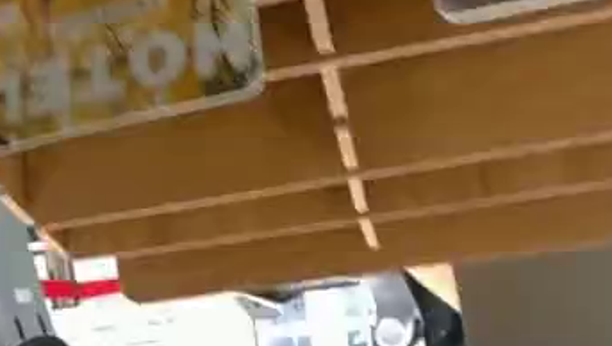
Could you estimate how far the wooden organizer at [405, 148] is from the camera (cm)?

It's about 21.9 cm away.

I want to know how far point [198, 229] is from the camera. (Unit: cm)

24.8 cm.

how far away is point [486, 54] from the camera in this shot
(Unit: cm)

Roughly 22.3 cm from the viewpoint.

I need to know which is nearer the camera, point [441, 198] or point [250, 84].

Closer: point [250, 84]

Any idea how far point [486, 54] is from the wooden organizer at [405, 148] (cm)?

They're about 3.4 cm apart.

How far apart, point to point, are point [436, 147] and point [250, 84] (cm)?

~10.3 cm

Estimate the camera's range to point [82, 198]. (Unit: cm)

The camera is 22.8 cm from point [82, 198].

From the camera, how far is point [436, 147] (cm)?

21.8 cm.

